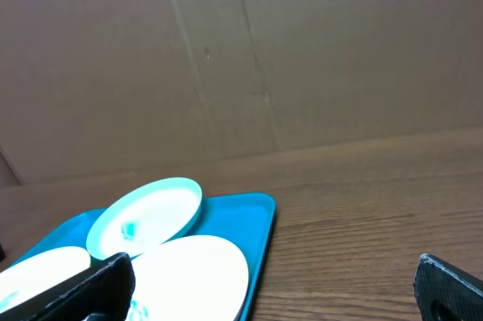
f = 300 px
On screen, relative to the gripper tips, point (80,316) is lower.
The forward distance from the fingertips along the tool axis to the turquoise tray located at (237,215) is 30.9cm.
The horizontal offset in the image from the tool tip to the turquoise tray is 5.7cm to the left.
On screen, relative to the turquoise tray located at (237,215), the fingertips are lower.
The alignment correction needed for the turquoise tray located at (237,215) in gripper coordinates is 5.7cm to the left and 19.5cm down.
